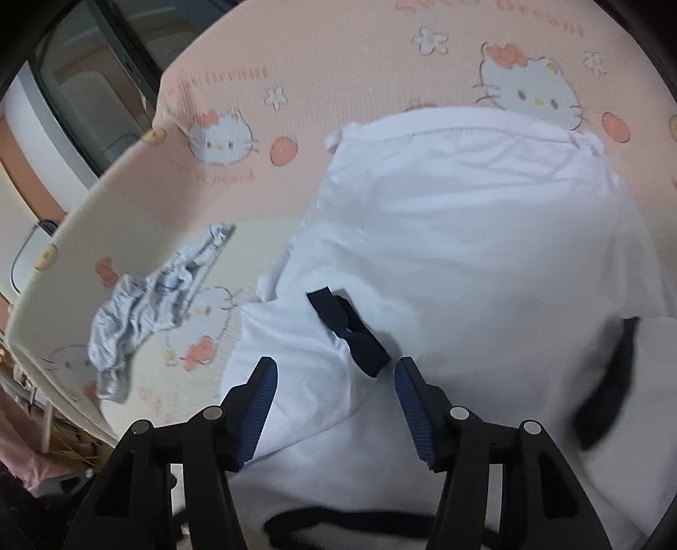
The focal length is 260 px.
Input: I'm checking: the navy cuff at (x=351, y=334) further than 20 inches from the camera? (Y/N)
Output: N.
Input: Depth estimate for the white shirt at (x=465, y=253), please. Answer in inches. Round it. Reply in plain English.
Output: Approximately 7 inches.
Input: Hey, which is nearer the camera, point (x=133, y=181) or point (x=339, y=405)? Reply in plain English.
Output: I'd say point (x=339, y=405).
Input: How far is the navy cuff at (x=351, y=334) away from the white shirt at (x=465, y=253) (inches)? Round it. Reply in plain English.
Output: approx 4 inches
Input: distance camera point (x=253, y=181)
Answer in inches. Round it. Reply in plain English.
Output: It's 18 inches away.
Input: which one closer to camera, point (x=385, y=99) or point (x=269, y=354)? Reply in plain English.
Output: Point (x=269, y=354) is the nearer one.
